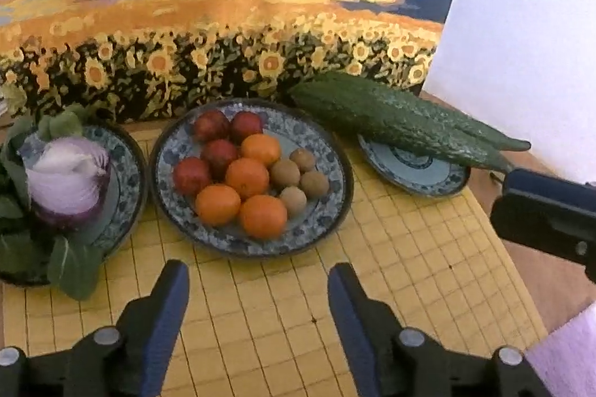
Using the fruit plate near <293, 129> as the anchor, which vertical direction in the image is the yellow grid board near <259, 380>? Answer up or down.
down
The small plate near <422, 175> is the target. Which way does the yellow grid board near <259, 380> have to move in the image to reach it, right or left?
right
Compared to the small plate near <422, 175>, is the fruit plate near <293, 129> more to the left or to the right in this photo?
left
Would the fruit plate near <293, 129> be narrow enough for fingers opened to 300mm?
yes
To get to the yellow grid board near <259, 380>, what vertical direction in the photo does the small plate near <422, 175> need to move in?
down
